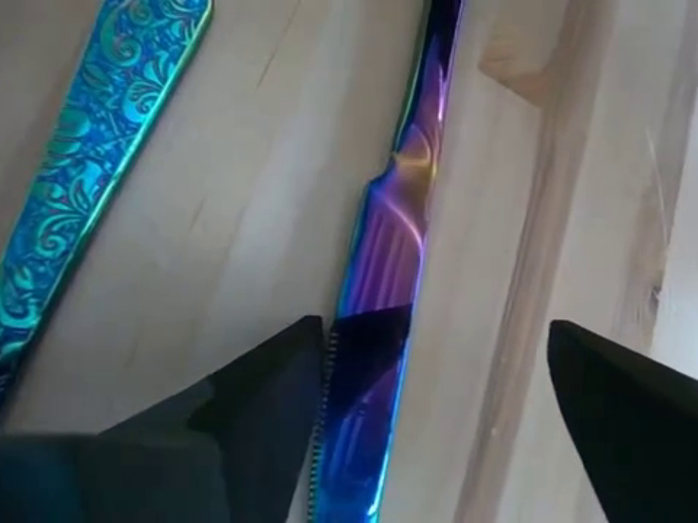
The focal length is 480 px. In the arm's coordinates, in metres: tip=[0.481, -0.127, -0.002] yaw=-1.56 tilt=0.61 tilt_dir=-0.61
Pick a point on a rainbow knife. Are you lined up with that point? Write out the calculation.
Rainbow knife: pixel (365, 355)
Where the gripper would land if it went straight down: (420, 340)
Gap right in the picture ≈ -0.017 m
Gap up in the picture ≈ -0.003 m
Picture right, in the arm's axes = (cos(yaw), sin(yaw)) = (cos(-1.56), sin(-1.56)) = (0.011, -1.000)
Picture up, in the arm's axes = (-sin(yaw), cos(yaw)) = (1.000, 0.011)
Move = gap right * picture right + gap up * picture up = -0.017 * (0.011, -1.000) + (-0.003) * (1.000, 0.011) = (-0.003, 0.017) m
Goal = tip + move = (0.481, -0.127) + (-0.003, 0.017) = (0.478, -0.110) m
Distance to move = sqrt((-0.003)^2 + 0.017^2) = 0.017 m
Lined up (within 0.02 m)? 0.017 < 0.02, so yes
